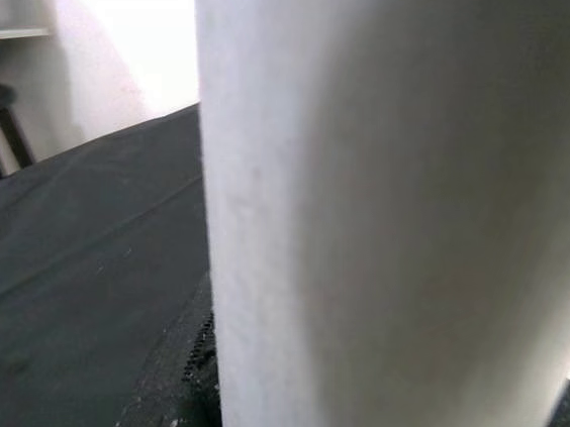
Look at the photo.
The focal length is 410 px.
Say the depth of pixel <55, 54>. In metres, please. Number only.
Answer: 0.831
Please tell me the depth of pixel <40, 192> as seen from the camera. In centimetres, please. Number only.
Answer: 34.1
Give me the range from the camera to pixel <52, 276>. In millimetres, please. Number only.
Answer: 254
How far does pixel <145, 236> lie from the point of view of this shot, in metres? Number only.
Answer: 0.292
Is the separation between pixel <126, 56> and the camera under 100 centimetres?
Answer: yep
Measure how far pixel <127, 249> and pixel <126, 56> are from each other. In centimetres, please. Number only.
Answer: 62.7
